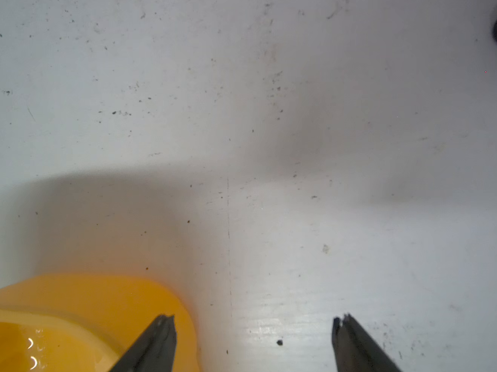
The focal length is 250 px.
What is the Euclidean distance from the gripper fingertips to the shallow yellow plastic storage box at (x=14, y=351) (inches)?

8.1 inches.

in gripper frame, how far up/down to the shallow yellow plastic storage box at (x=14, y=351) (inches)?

Down 3.8 inches.

